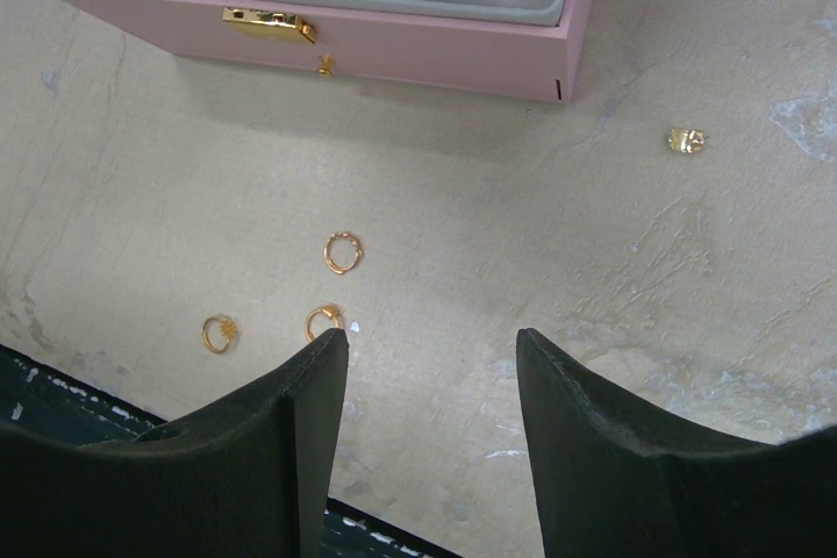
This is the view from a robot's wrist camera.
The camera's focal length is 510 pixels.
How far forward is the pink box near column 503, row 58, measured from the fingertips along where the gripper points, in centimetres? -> 10.2
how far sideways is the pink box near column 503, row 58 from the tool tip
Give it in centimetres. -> right by 2.7
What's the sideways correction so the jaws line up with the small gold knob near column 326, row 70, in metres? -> left by 0.051
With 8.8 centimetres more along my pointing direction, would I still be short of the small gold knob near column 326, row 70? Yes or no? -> Yes
